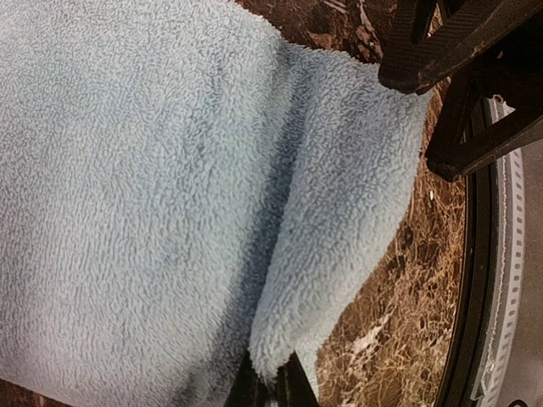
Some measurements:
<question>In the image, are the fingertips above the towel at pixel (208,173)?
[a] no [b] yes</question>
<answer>a</answer>
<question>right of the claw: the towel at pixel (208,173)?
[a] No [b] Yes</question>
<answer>a</answer>
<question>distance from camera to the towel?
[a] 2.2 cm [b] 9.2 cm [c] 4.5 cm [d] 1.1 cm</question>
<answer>b</answer>
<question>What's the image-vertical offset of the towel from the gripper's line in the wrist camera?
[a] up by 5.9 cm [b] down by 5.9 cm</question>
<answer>a</answer>
